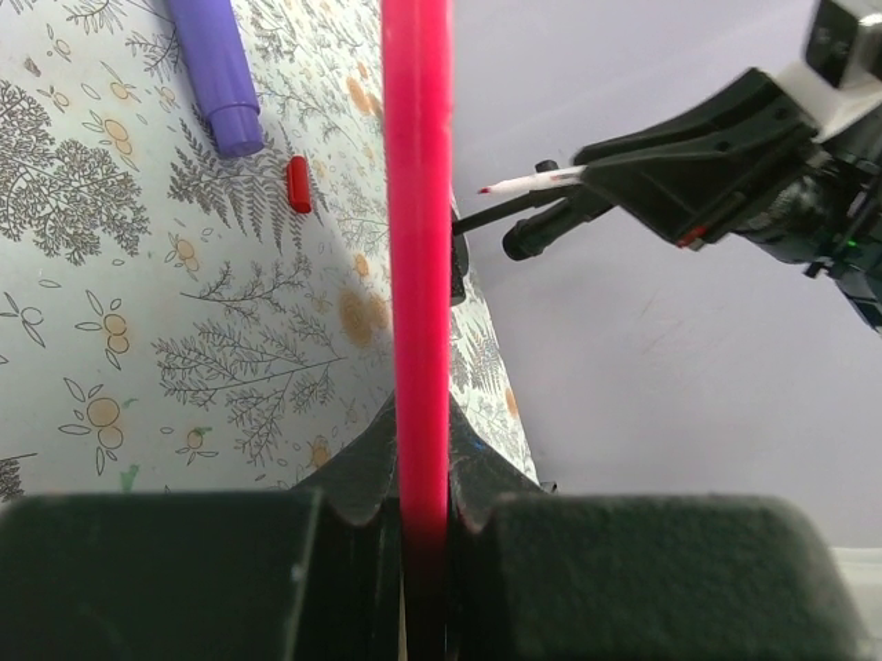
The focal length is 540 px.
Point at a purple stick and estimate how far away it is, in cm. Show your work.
Location: (210, 35)
Opposite edges: (192, 82), (246, 66)
Apparent size = √((246 - 192)² + (82 - 66)²) = 56 px
True size ≈ 3.1 cm
Depth = focal length · true size / apparent size = 540 · 3.1 / 56 = 29.9 cm
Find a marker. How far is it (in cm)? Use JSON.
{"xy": [558, 178], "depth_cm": 33.2}
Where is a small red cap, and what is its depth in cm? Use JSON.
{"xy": [298, 168], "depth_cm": 37.0}
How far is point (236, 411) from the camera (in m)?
0.262
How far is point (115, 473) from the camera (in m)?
0.197
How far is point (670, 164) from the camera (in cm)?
31.9
